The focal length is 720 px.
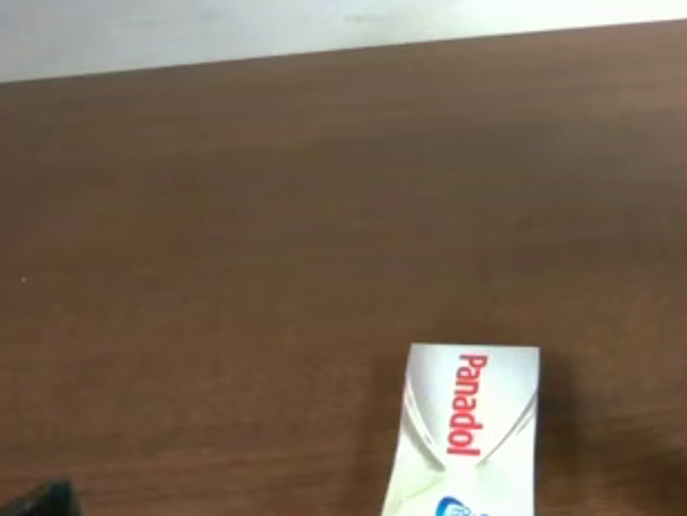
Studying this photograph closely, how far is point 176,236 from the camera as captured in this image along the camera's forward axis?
16.57 inches

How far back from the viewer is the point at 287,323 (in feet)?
1.144

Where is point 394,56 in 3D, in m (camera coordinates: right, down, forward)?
(0.042, -0.159, 0.572)

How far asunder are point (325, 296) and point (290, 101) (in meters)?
0.225

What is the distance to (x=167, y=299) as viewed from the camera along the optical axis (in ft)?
1.241

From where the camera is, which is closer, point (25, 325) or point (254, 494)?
point (254, 494)

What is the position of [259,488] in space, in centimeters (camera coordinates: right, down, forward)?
(-3.1, 8.7, 27.8)

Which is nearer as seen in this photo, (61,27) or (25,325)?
(25,325)

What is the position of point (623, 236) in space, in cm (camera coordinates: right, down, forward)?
(14.4, -1.1, 35.5)

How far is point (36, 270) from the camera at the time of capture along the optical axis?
0.417m

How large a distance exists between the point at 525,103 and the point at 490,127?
0.134ft

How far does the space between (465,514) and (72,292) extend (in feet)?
0.846

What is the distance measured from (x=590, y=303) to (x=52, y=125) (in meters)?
0.423

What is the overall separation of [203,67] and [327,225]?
0.878 feet

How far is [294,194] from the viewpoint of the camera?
17.13 inches

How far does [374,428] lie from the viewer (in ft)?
0.952

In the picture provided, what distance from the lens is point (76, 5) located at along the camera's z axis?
599mm

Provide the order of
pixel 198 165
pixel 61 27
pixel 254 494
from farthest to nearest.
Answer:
pixel 61 27 → pixel 198 165 → pixel 254 494

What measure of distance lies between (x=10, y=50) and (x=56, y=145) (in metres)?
0.147

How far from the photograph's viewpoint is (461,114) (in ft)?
1.577

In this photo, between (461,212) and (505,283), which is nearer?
(505,283)

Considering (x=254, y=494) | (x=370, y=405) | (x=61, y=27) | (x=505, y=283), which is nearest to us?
(x=254, y=494)

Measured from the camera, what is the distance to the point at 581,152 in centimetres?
42.3
